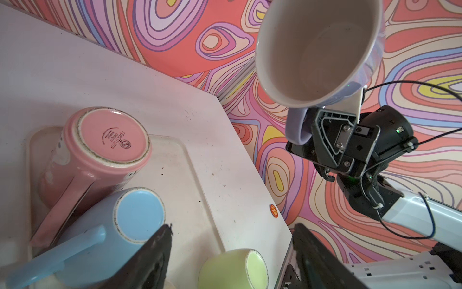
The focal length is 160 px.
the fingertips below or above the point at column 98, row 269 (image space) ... above
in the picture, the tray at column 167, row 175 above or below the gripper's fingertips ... above
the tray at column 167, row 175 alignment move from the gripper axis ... left: 13.9 cm; down: 13.2 cm
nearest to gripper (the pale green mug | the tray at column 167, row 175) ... the pale green mug
